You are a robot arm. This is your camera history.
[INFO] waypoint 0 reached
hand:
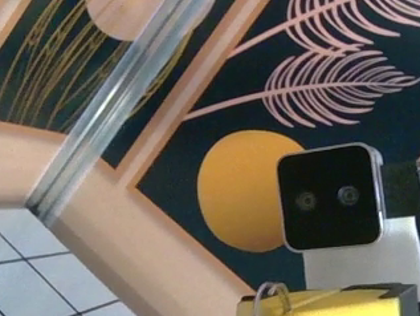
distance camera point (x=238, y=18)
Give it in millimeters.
785
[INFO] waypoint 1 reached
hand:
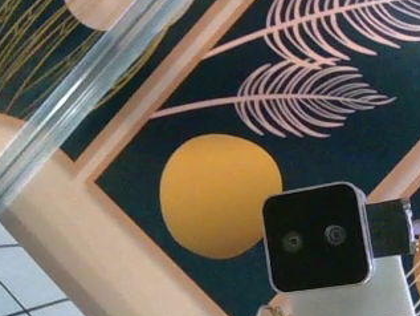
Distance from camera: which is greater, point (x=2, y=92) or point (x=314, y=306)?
point (x=2, y=92)
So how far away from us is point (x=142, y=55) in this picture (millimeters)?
799
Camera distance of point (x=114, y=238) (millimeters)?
781
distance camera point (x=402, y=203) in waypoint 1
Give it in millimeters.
209
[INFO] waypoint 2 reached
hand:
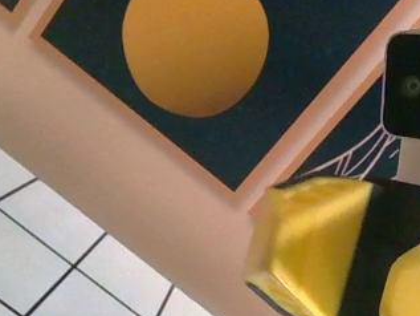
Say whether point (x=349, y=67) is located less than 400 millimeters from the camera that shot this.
No
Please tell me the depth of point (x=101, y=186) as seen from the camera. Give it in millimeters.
707
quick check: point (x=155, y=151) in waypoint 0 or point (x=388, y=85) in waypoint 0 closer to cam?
point (x=388, y=85) in waypoint 0
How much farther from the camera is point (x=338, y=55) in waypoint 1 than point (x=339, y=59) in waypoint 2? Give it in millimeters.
103
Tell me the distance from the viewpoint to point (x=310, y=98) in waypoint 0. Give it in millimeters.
740
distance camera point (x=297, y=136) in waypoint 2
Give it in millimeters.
653
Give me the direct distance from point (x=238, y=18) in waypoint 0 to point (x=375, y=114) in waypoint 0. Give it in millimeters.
249
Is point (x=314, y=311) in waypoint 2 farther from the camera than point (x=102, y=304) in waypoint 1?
No
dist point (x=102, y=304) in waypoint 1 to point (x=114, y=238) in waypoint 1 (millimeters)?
98
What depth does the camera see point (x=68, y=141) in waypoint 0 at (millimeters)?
830
